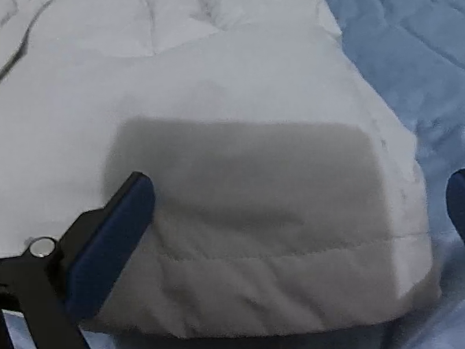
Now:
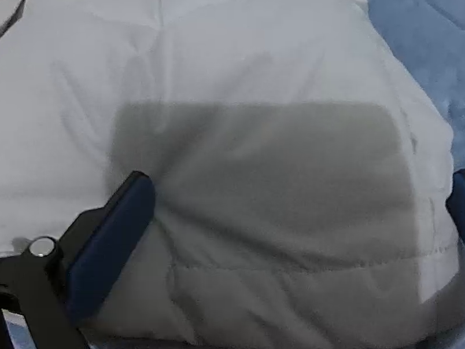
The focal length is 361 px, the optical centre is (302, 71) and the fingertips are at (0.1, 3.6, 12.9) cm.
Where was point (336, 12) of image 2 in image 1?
[311, 43]
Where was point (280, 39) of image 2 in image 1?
[261, 66]
